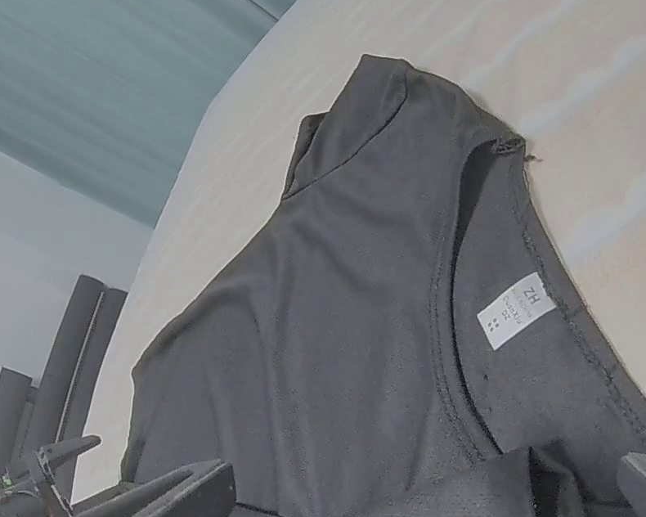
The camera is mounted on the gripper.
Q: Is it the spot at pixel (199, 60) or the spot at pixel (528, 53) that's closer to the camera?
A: spot at pixel (528, 53)
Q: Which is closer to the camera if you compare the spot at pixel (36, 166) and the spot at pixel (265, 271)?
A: spot at pixel (265, 271)
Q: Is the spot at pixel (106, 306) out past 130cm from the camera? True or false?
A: true
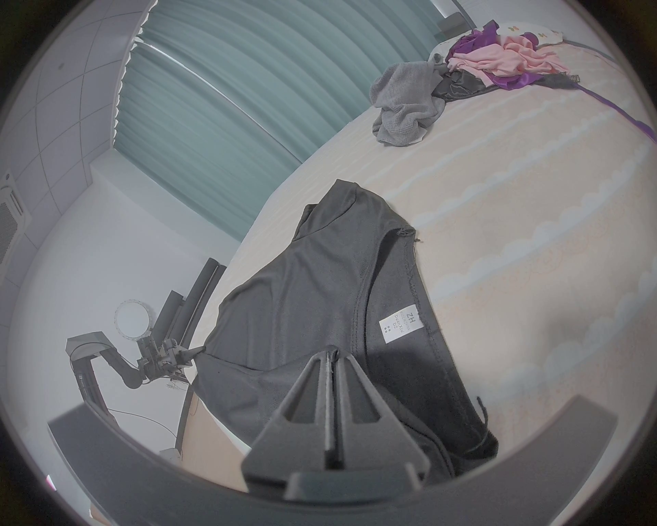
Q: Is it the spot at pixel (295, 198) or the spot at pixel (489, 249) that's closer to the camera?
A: spot at pixel (489, 249)
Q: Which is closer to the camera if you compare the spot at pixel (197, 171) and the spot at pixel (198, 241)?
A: spot at pixel (197, 171)
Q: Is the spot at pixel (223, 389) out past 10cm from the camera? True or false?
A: true
